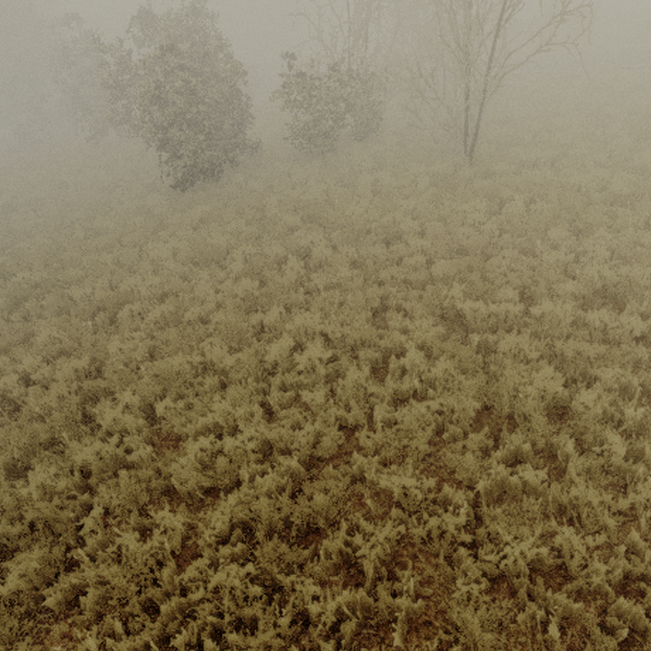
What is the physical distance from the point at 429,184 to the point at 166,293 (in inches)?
343

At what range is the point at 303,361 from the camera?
23.6 feet

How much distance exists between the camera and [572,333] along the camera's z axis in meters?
7.31

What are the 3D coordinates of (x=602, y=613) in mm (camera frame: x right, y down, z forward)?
(2579, 2691, 4105)

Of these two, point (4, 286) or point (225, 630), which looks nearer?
point (225, 630)

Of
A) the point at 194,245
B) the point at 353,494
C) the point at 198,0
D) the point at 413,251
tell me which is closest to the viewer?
the point at 353,494

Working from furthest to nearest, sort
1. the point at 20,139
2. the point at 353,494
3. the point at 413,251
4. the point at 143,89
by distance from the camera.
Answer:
the point at 20,139 → the point at 143,89 → the point at 413,251 → the point at 353,494

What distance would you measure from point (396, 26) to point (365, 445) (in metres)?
20.1

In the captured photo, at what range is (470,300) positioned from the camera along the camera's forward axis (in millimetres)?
7615

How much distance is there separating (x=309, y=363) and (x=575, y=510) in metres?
4.13

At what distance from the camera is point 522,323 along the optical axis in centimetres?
788

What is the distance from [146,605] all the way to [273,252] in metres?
8.24

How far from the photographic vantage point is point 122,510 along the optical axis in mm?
5989

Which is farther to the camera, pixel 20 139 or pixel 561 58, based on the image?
pixel 20 139

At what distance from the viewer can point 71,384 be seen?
8.33 metres

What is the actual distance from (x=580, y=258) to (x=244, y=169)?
15.1 m

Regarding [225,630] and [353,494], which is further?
[353,494]

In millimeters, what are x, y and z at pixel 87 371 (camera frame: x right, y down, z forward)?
(-4448, 873, 8398)

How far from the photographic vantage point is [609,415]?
19.3 feet

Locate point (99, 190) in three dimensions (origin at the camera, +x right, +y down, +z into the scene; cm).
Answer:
(-1046, -621, 2126)

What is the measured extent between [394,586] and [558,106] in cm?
2066

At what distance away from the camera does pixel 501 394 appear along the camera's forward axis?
20.0 ft

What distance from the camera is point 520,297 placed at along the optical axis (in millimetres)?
8767
